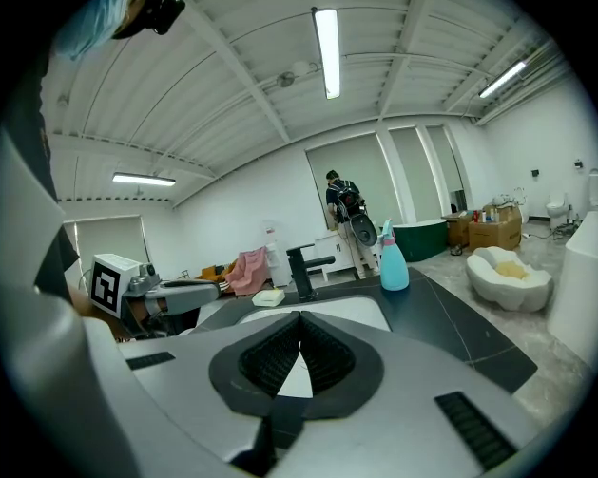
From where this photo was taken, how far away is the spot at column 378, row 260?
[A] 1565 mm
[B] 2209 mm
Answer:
[B] 2209 mm
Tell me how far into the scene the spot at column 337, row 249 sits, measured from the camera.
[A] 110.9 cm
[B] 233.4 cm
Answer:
[B] 233.4 cm
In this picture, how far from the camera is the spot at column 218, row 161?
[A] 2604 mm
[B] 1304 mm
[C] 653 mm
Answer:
[A] 2604 mm
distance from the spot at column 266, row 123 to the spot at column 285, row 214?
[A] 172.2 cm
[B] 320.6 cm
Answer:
[A] 172.2 cm
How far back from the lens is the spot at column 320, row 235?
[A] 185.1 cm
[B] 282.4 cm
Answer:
[B] 282.4 cm
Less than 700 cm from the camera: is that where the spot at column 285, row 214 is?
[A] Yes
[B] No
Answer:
[A] Yes
